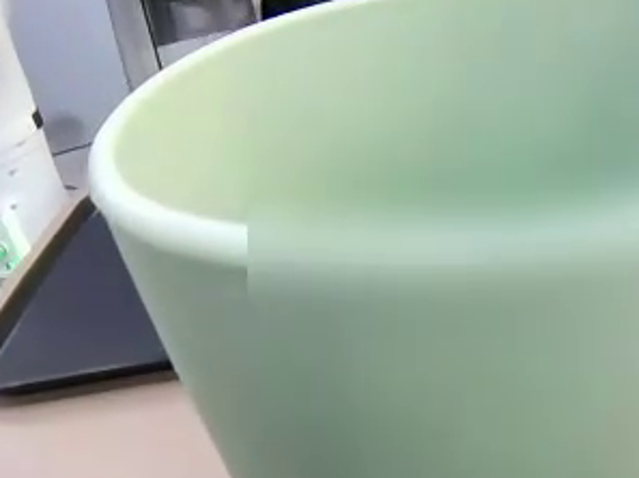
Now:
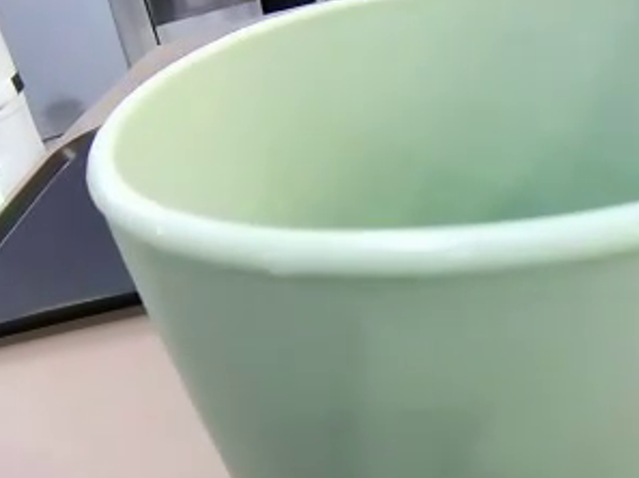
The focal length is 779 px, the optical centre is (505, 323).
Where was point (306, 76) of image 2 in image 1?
moved
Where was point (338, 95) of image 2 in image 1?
moved
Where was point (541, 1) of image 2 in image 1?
moved
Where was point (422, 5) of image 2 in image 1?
moved
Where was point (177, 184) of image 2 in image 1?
on the gripper
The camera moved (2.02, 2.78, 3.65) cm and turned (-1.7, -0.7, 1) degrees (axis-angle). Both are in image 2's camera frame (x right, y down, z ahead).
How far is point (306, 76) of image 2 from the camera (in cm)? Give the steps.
Match in image 1: it moved, so can't triangulate
Depth ≈ 10.3 cm
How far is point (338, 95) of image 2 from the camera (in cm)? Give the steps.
Match in image 1: it moved, so can't triangulate
Depth ≈ 10.7 cm
